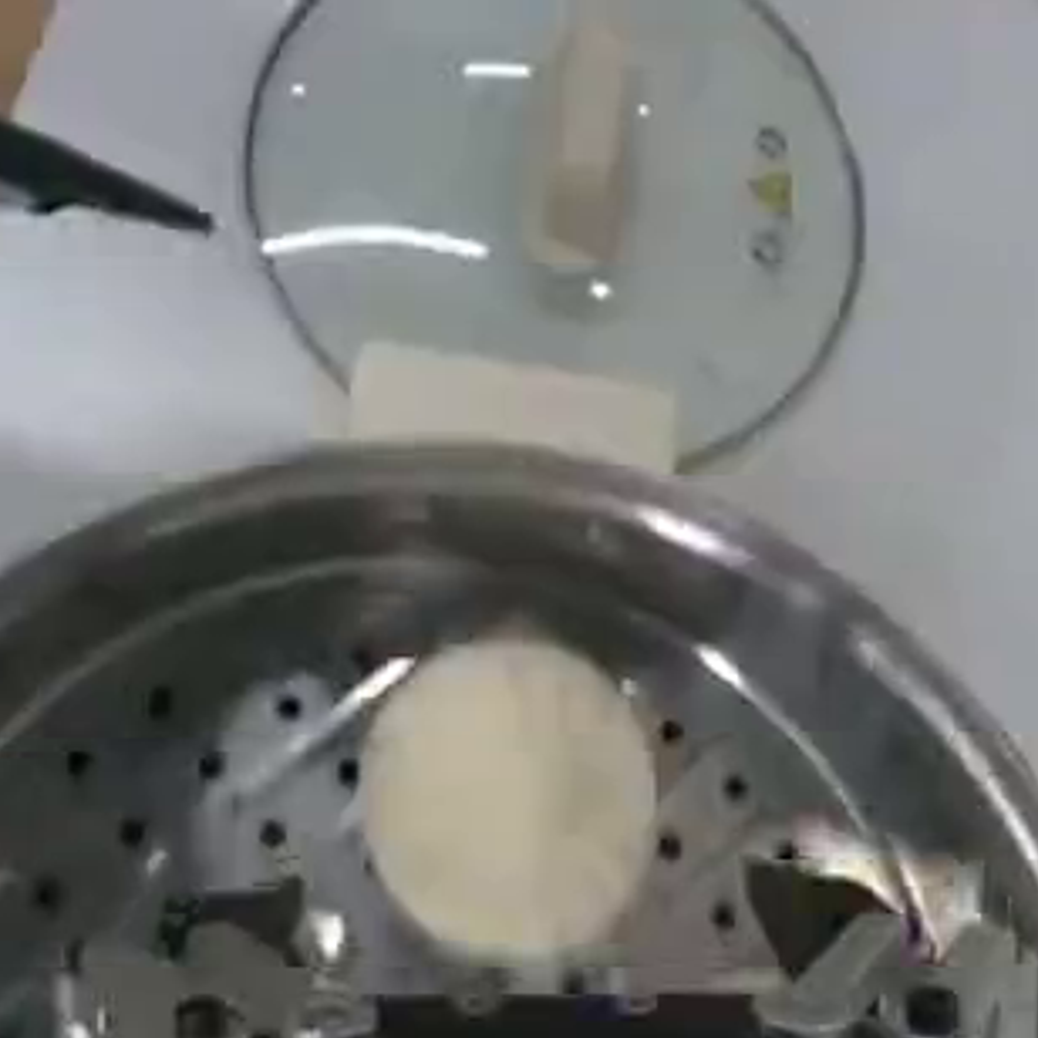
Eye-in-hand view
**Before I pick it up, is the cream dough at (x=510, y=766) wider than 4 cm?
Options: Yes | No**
Yes

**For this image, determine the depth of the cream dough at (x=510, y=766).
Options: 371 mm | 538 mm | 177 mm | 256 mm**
256 mm

